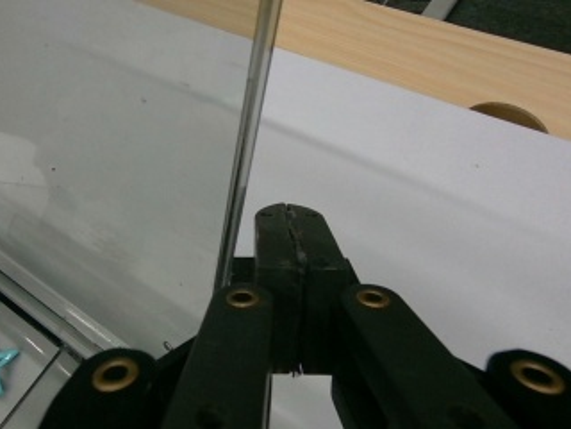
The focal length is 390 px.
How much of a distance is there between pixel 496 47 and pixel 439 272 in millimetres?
189

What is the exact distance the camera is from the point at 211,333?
0.199ft

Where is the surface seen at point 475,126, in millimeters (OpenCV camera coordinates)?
(100, -47, 213)

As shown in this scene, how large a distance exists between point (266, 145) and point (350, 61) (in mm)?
108

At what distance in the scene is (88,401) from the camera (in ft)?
0.163

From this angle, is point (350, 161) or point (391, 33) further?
point (391, 33)

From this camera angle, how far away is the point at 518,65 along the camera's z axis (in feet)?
0.877

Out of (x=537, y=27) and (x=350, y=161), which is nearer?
(x=350, y=161)

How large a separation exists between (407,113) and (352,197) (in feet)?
0.208

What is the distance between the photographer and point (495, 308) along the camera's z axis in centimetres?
16.7

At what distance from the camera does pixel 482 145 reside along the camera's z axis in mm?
207

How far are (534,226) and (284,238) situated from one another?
148 millimetres

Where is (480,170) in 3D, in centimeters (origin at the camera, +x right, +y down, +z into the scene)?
(9.6, -2.2, 20.0)

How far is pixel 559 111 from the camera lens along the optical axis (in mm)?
247

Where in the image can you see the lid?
(54, 152)

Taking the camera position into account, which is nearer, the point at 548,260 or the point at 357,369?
the point at 357,369

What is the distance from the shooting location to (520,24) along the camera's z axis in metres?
1.220

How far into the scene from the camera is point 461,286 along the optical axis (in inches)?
6.76
